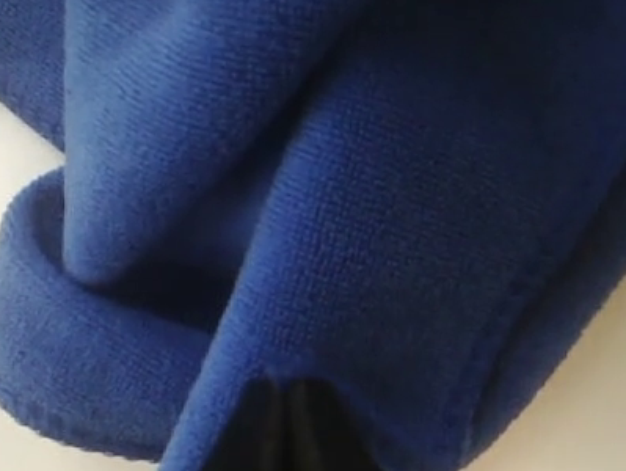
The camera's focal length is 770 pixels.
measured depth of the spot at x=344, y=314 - 0.119 meters.
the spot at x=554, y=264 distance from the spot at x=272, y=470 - 0.076 meters.
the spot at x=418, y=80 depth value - 0.120 meters.
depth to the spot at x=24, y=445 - 0.197 meters.
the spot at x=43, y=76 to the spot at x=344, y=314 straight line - 0.091 meters.
